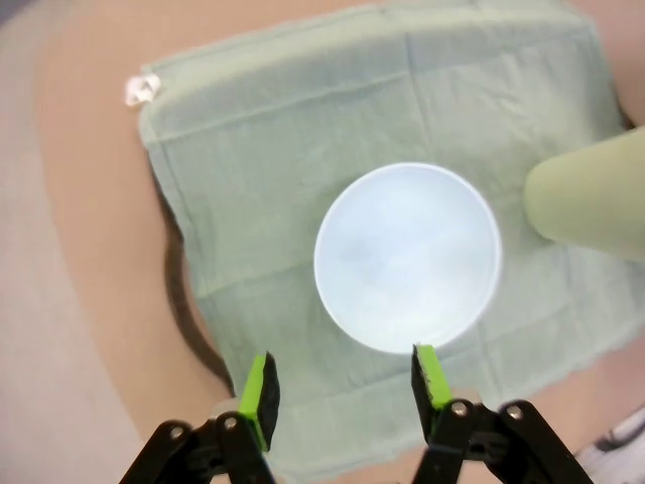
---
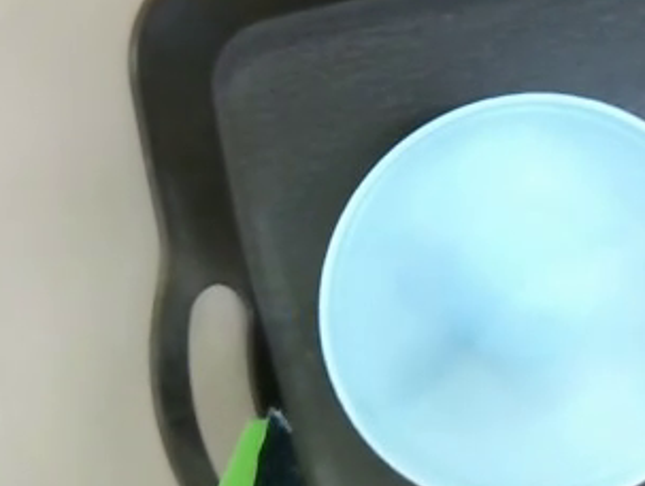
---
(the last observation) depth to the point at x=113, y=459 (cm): 25.9
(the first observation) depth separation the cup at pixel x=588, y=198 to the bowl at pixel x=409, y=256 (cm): 6.1
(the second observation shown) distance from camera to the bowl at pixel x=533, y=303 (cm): 22.8
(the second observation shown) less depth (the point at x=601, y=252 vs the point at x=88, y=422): point at x=601, y=252
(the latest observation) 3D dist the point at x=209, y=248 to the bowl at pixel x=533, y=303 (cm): 10.4
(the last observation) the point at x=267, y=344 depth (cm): 25.1
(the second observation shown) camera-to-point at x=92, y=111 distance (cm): 24.9
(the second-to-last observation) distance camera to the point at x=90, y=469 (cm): 24.4
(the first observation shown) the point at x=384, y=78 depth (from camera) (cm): 23.9
